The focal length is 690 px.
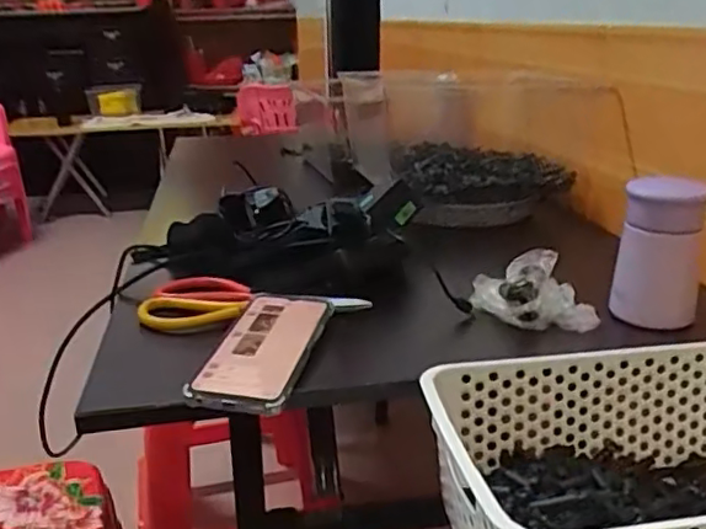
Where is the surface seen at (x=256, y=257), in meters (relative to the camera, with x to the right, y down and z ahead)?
(-0.103, -0.007, 0.743)

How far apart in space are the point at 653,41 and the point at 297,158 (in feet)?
2.38

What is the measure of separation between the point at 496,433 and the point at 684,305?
21.4 centimetres

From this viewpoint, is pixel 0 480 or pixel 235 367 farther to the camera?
pixel 0 480

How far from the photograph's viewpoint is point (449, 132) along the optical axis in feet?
4.42

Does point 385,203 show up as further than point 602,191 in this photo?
No

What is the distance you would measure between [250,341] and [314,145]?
0.81m

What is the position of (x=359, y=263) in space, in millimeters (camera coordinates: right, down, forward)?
(6, -1, 665)

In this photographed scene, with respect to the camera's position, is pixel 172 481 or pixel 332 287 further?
pixel 172 481

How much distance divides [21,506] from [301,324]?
560 millimetres

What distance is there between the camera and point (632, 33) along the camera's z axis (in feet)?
2.82

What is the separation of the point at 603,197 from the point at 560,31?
269 millimetres

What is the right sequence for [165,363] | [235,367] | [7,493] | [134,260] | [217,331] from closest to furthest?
1. [235,367]
2. [217,331]
3. [165,363]
4. [134,260]
5. [7,493]

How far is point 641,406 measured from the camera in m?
0.58

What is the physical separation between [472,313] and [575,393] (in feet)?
0.40

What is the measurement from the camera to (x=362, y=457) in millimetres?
1644

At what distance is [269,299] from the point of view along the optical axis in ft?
2.07

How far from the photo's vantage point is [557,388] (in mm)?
559

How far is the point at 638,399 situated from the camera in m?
0.58

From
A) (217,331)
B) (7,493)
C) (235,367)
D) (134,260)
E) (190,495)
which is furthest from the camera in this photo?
(190,495)

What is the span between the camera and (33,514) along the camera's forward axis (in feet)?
2.90

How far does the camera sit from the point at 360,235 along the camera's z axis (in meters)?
0.68

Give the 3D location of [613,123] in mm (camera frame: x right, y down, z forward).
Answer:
(344, -186, 919)
